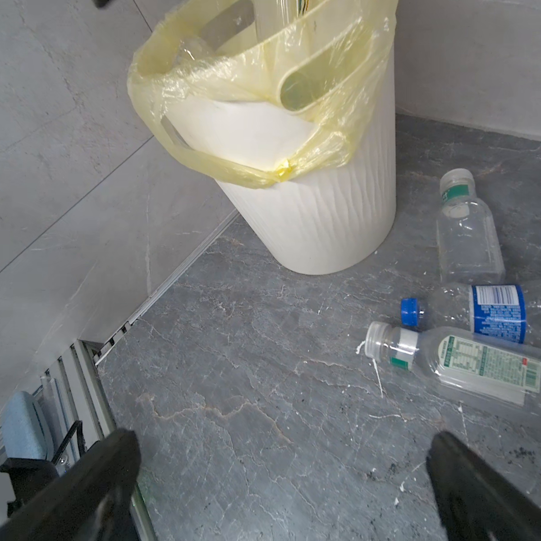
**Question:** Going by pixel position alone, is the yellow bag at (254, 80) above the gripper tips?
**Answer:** Yep

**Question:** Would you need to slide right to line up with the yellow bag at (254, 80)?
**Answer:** Nope

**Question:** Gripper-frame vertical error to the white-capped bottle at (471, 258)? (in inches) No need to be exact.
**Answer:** Down: 2 in

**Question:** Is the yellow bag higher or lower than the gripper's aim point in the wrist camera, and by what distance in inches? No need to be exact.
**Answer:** Up: 4 in

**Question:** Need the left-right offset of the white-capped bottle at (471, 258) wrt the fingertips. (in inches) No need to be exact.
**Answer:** Right: 8 in

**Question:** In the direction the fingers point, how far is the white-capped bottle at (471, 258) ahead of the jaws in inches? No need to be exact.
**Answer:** 9 in

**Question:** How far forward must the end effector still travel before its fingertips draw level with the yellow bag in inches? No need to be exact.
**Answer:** 8 in

